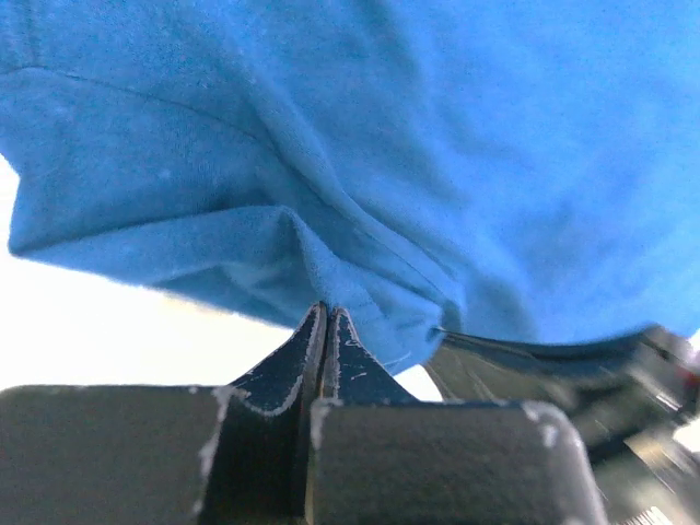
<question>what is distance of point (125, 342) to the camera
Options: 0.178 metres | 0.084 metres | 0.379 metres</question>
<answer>0.178 metres</answer>
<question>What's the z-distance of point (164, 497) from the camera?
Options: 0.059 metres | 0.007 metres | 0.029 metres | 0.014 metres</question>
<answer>0.029 metres</answer>
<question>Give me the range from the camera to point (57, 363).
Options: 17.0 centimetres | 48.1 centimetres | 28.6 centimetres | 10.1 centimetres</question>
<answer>17.0 centimetres</answer>
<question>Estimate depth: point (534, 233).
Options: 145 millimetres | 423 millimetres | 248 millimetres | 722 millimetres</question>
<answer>248 millimetres</answer>
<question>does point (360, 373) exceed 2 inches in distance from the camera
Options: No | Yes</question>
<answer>Yes</answer>
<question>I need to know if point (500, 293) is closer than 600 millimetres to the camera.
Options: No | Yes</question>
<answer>Yes</answer>
